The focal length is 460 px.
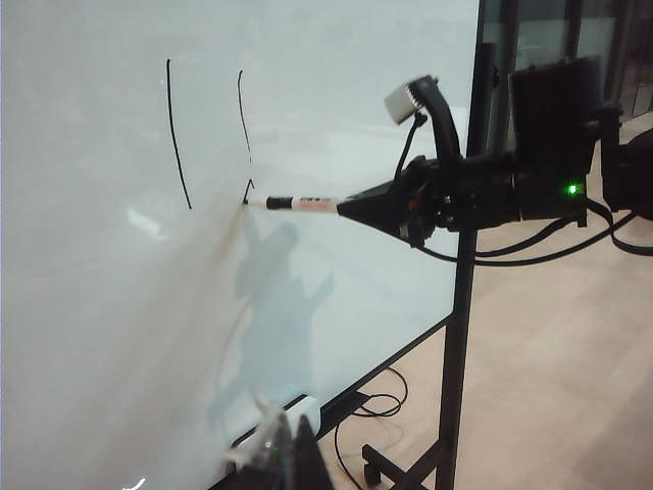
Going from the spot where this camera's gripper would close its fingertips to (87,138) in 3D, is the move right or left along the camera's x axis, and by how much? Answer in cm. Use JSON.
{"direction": "left", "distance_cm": 18.4}

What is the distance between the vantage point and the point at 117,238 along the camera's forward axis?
15.78 inches

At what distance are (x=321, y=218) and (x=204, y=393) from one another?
241 mm

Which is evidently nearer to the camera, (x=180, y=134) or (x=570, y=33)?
(x=180, y=134)

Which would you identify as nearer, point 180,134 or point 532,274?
point 180,134

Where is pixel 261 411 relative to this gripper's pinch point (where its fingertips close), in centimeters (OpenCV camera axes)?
(-8.1, 16.6, 47.7)

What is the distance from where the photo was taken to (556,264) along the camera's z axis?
243.6 centimetres

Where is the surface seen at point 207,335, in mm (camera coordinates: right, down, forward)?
(-136, 95, 495)

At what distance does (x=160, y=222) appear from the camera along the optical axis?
42.4 centimetres

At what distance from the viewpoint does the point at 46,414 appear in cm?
39.8

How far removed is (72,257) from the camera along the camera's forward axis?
1.242 ft

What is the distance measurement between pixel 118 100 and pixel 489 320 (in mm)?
1902

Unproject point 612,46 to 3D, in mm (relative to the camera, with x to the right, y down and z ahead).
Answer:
(2546, -1834, 4260)

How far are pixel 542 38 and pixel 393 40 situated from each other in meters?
3.55

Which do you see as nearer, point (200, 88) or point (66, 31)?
point (66, 31)

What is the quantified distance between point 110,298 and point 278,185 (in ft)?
0.66

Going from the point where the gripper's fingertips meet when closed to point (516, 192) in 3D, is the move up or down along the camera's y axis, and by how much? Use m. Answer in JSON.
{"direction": "up", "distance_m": 0.079}

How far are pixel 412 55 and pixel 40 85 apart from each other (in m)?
0.44

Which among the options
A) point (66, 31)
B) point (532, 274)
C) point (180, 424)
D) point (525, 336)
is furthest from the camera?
point (532, 274)

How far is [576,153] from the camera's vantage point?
328 millimetres

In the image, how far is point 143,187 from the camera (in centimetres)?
40.4

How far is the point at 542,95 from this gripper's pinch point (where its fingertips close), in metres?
0.31

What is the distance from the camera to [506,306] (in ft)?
6.91

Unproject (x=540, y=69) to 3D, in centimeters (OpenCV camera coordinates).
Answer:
(14.1, -12.1, 32.0)

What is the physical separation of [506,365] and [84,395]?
1.61 meters

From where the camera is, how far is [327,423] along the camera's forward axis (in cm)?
66.0

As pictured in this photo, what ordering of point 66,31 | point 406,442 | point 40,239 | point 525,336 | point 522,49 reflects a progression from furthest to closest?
point 522,49
point 525,336
point 406,442
point 40,239
point 66,31
